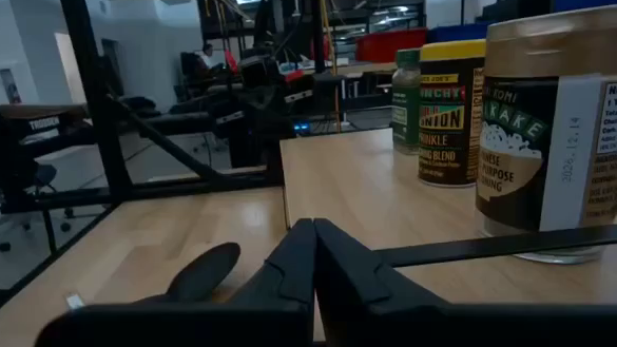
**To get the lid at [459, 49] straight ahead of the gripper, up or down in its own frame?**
up

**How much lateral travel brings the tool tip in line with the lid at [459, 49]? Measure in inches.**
4.5 in to the right

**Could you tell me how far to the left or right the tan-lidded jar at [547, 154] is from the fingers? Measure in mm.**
122 mm to the right

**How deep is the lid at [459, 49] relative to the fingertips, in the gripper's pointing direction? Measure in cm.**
16.3 cm

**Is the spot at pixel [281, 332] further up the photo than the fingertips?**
no

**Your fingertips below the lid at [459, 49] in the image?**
yes

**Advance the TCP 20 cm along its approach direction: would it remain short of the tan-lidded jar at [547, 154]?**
no

